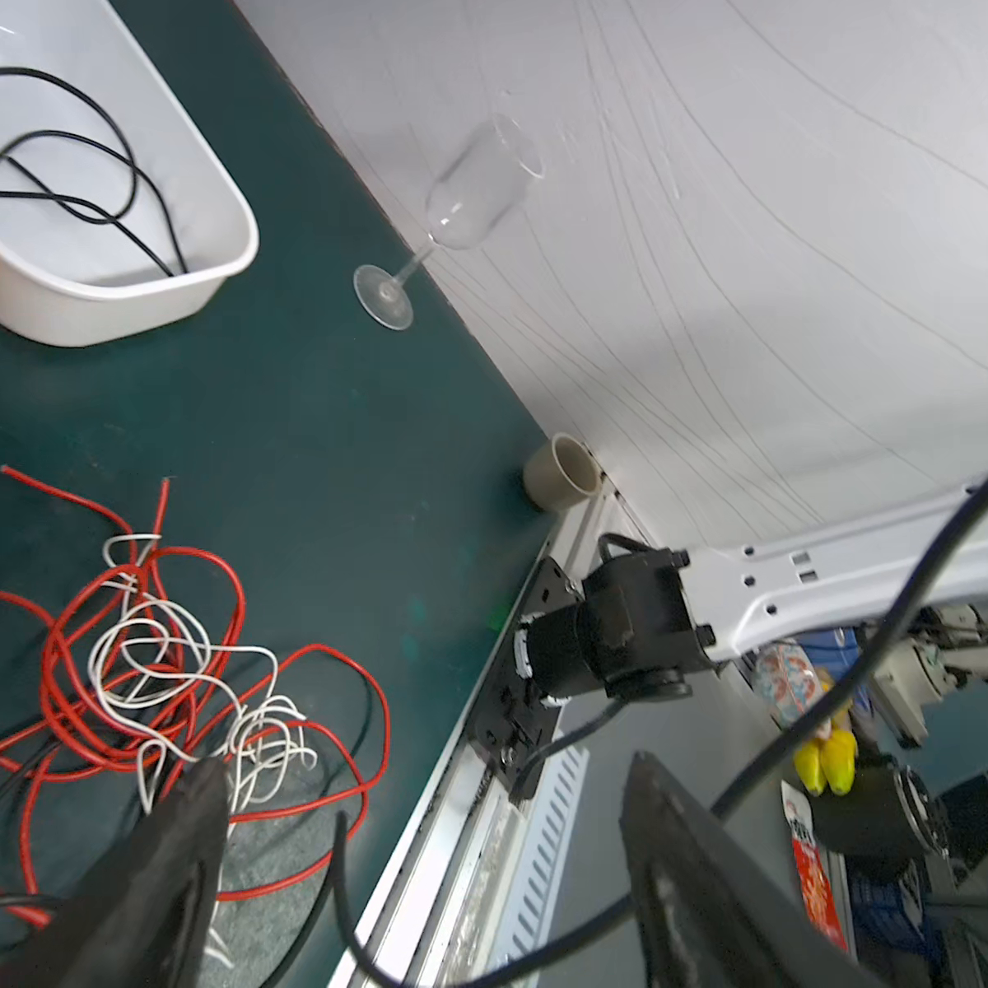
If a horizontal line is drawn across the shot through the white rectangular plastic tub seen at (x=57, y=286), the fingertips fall below it.
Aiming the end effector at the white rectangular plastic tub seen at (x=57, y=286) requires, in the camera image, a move up.
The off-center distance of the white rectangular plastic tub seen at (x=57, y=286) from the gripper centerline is 164mm left.
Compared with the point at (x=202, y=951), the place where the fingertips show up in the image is higher.
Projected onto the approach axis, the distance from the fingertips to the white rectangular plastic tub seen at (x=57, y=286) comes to 205mm.
